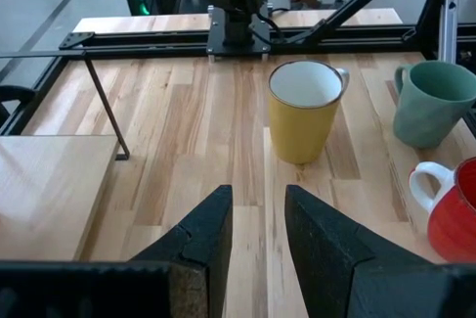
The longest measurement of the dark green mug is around twelve centimetres.
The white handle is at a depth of thirty-four centimetres.
